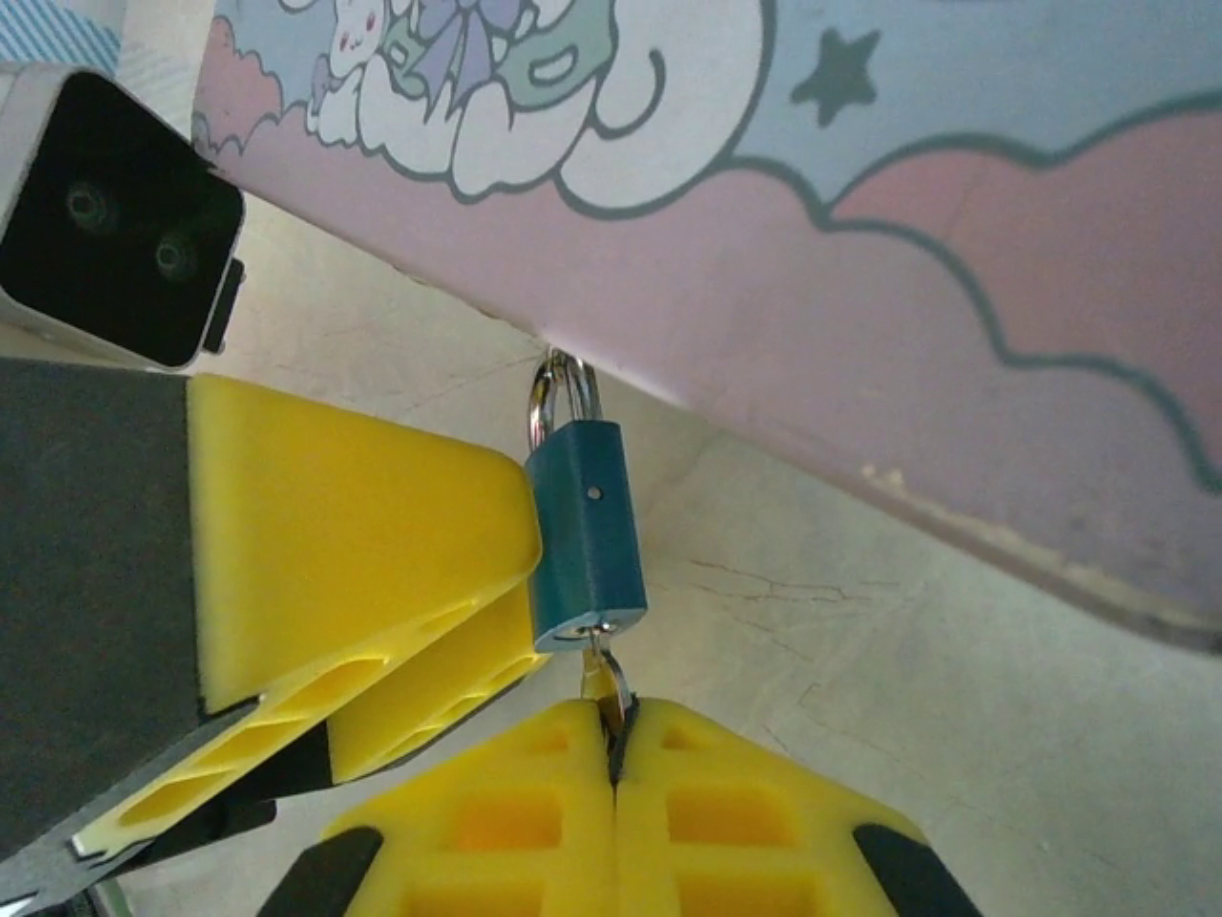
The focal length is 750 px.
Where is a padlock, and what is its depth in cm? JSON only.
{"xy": [587, 541], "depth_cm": 9.1}
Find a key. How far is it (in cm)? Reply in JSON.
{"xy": [611, 684], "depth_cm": 9.1}
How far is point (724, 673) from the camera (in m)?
0.133
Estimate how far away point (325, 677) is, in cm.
8.0
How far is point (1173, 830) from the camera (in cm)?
8.8
